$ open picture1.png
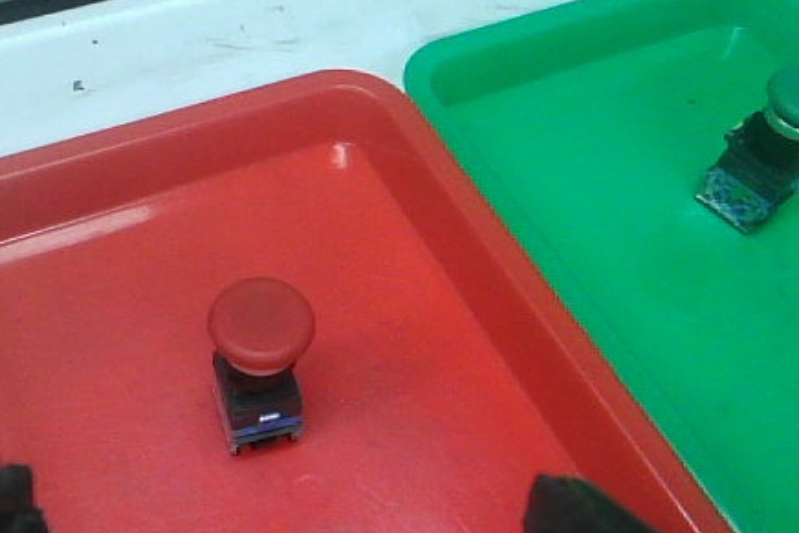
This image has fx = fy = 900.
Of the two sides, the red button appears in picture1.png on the left.
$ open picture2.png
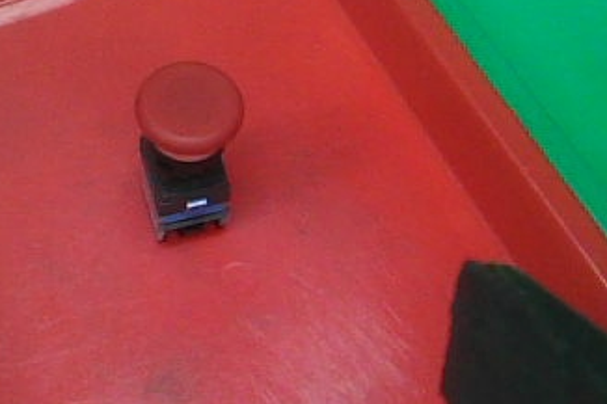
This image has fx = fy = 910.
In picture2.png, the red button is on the left.
